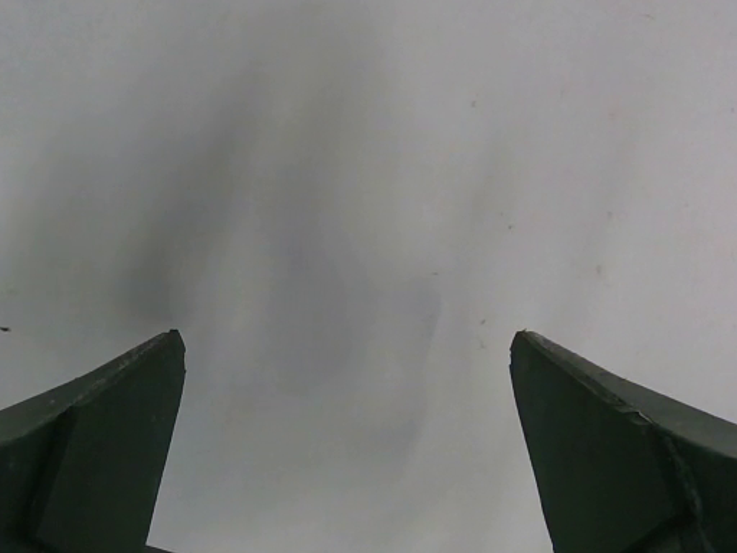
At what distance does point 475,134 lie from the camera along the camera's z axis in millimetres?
187

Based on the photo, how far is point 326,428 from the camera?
0.173m

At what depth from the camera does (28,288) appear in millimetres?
146

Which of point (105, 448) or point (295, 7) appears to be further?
point (295, 7)

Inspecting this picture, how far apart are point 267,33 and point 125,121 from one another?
0.048 meters

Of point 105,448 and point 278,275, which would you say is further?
point 278,275

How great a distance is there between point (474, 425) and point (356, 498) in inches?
1.82

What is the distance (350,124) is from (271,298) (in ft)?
0.191

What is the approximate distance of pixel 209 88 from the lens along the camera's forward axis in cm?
15.9

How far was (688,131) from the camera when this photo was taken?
0.709 ft

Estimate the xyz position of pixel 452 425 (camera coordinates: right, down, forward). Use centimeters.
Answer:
(2.8, 5.0, 18.7)

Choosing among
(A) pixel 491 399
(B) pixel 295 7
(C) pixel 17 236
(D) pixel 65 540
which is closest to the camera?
(D) pixel 65 540

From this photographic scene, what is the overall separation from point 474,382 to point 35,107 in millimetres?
154

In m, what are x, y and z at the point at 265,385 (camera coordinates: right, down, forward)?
(-0.031, 0.032, 0.167)

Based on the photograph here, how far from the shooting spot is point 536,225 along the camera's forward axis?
19.5 centimetres

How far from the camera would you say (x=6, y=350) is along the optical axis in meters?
0.145

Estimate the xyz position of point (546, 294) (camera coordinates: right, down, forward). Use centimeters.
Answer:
(6.2, 0.6, 19.8)

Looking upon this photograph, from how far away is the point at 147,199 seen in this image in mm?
155

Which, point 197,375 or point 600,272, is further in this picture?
point 600,272

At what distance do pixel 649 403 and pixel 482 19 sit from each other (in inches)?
5.52

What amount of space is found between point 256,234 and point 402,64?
71 mm

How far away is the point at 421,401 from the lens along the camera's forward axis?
0.601 ft

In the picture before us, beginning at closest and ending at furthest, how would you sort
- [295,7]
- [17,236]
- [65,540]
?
[65,540] → [17,236] → [295,7]
